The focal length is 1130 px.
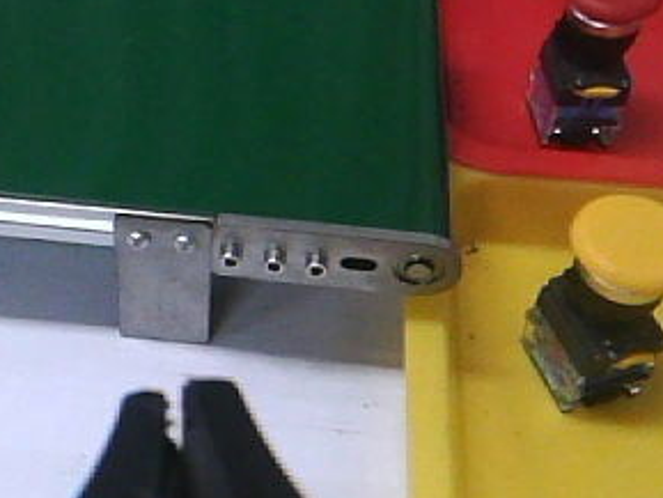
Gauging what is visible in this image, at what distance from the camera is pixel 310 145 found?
39.0cm

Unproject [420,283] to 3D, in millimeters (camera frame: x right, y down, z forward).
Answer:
(29, 11, 381)

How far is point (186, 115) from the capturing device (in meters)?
0.394

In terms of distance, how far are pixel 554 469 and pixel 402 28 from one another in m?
0.167

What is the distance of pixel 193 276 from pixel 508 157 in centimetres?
13.9

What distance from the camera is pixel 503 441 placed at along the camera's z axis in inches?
15.96

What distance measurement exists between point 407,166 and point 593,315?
2.99 inches

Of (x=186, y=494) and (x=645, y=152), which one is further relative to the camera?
(x=645, y=152)

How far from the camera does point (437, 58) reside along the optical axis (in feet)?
1.399

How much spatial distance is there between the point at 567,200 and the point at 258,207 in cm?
13.8

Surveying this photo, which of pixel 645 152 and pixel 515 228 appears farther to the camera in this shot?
pixel 645 152

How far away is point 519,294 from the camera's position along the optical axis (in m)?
0.447

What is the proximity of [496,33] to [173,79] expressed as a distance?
0.196m

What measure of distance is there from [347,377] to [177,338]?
63 millimetres

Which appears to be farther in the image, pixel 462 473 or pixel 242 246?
pixel 462 473

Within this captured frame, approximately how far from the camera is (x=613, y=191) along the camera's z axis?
44.8cm

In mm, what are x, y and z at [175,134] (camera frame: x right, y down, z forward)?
(-54, -40, 388)

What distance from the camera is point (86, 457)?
0.384m

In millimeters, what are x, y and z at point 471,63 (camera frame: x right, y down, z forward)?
(64, -85, 528)

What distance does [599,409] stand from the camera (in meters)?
0.418

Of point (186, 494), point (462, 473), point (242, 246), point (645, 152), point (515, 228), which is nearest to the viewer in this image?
point (186, 494)

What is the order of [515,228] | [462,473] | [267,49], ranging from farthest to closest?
1. [515,228]
2. [267,49]
3. [462,473]

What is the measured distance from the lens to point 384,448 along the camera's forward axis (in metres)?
0.399
